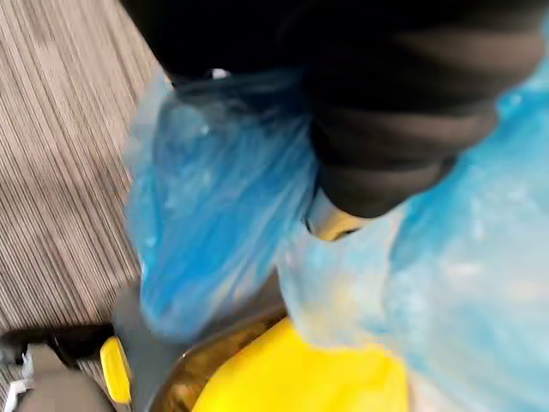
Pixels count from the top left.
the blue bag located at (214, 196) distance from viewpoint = 7.8 cm
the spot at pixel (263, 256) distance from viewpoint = 9.3 cm
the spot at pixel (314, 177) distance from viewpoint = 8.2 cm
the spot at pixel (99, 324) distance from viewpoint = 47.6 cm
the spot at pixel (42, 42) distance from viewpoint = 44.6 cm
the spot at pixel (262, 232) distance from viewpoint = 8.8 cm
